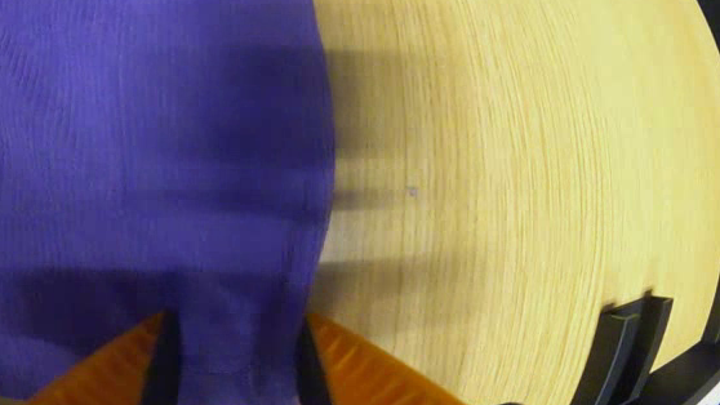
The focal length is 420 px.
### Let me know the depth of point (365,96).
Estimated at 14.7 cm.

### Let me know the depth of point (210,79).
Estimated at 12.6 cm.

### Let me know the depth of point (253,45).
Estimated at 13.2 cm.

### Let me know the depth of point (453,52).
Estimated at 16.0 cm.

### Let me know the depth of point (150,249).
Estimated at 12.0 cm.

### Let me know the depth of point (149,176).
Estimated at 12.0 cm.

